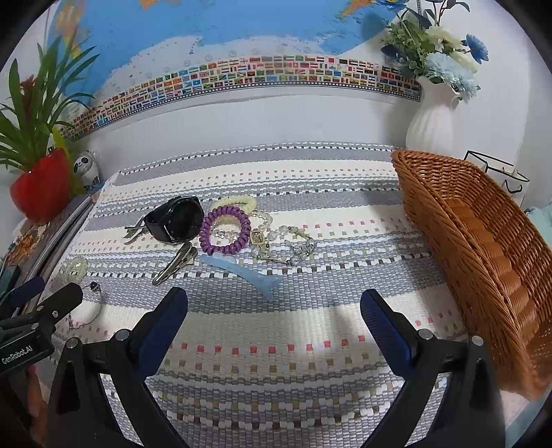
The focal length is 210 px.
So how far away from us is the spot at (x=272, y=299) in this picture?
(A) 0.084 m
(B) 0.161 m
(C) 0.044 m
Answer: B
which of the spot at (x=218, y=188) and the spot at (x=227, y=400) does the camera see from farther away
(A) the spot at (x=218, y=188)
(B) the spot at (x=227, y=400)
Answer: A
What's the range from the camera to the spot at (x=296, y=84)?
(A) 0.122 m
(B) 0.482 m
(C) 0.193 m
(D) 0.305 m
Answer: D
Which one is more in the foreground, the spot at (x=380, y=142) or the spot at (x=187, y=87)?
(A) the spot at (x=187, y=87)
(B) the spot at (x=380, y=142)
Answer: A
